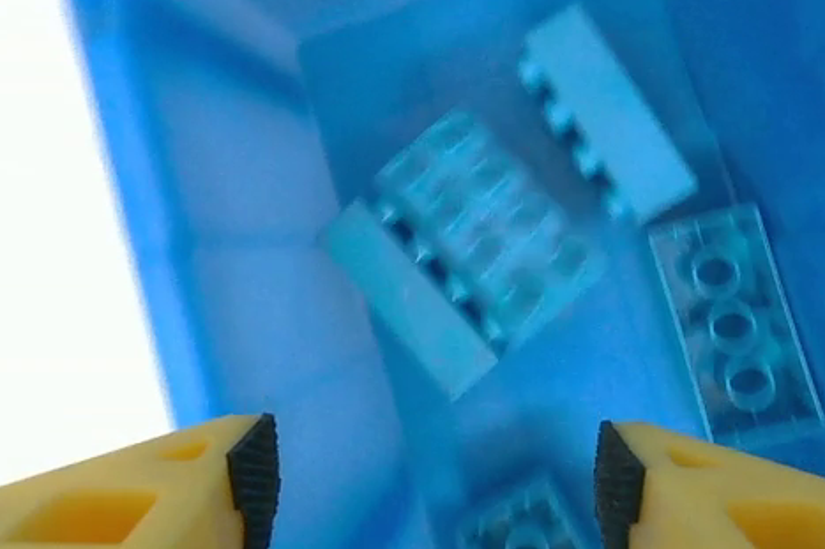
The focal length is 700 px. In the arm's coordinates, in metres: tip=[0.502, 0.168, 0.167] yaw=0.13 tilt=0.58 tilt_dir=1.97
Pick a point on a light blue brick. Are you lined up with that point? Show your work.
Light blue brick: pixel (755, 387)
Spot straight below the gripper: (500, 352)
Error right in the picture ≈ 0.071 m
Error up in the picture ≈ -0.009 m
Picture right, in the arm's axes = (cos(yaw), sin(yaw)) = (cos(0.13), sin(0.13)) = (0.992, 0.130)
Picture up, in the arm's axes = (-sin(yaw), cos(yaw)) = (-0.130, 0.992)
Move = error right × picture right + error up × picture up = 0.071 × (0.992, 0.130) + (-0.009) × (-0.130, 0.992) = (0.072, 0.000) m
Goal = tip + move = (0.502, 0.168) + (0.072, 0.000) = (0.574, 0.168) m
Distance to move = √(0.072² + 0.000²) = 0.072 m
Lined up (within 0.02 m)? 0.072 ≥ 0.02, so no
